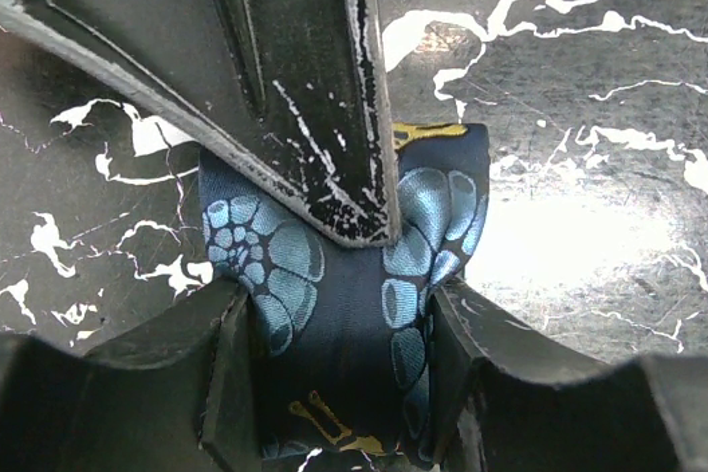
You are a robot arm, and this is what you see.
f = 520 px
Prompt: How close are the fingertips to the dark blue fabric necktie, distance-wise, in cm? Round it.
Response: 4 centimetres

